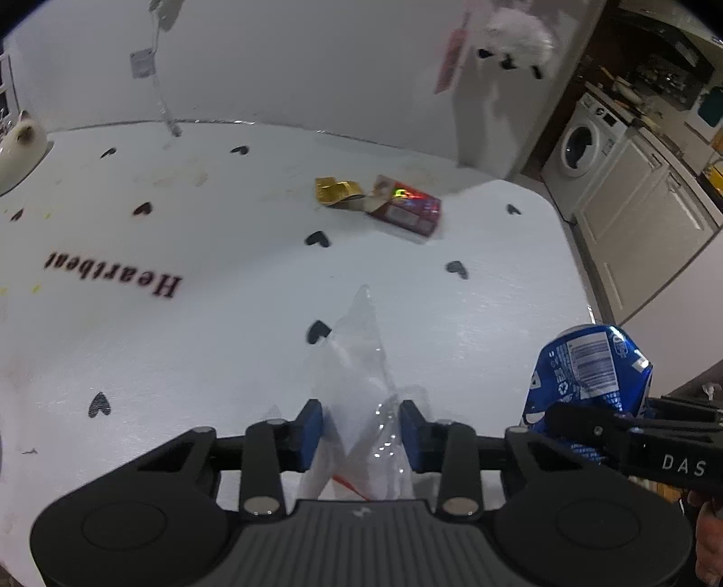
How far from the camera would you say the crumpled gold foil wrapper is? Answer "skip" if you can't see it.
~0.373m

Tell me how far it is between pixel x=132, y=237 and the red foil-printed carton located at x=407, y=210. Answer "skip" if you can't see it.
~0.326m

